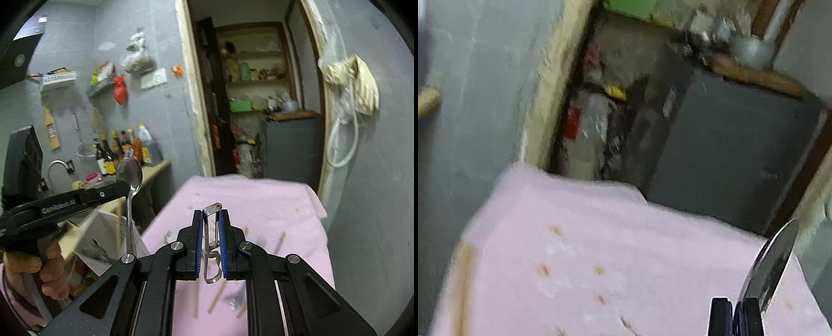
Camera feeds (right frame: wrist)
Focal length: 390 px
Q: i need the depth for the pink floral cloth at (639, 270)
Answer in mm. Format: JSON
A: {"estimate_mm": 467}
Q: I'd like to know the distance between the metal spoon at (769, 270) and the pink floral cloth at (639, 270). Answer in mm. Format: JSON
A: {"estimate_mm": 365}
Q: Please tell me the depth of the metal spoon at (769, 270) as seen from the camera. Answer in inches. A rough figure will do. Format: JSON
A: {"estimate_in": 5}
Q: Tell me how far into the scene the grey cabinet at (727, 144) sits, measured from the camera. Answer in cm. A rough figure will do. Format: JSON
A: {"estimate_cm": 123}
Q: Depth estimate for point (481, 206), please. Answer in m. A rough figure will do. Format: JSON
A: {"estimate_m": 0.89}
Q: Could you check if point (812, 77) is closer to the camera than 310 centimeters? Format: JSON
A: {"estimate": true}
